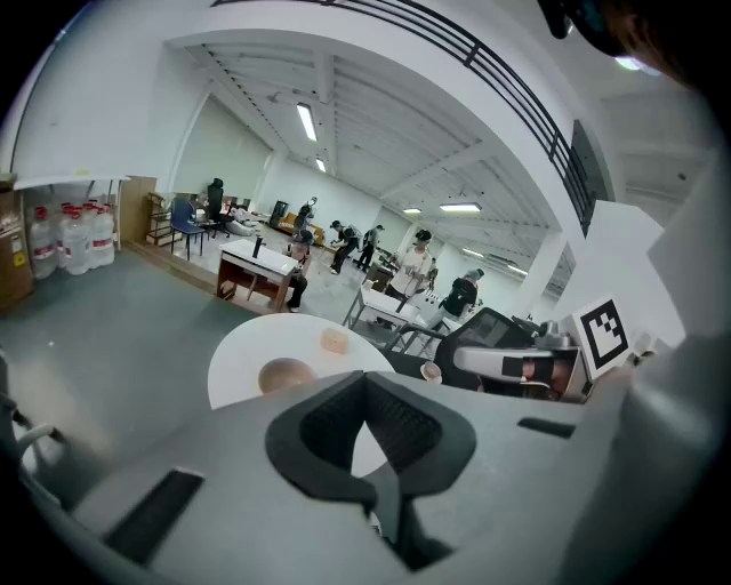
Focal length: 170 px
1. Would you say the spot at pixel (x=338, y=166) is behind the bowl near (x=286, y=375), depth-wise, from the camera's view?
Yes.
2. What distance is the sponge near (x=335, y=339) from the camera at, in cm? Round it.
The depth is 49 centimeters.
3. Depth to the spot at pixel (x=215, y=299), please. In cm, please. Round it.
Roughly 122 centimeters from the viewpoint.
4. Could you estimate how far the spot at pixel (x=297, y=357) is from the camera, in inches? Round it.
Depth: 16 inches.
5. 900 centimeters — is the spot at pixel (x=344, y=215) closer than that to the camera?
Yes.
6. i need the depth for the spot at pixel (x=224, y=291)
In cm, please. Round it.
Maybe 157 centimeters.
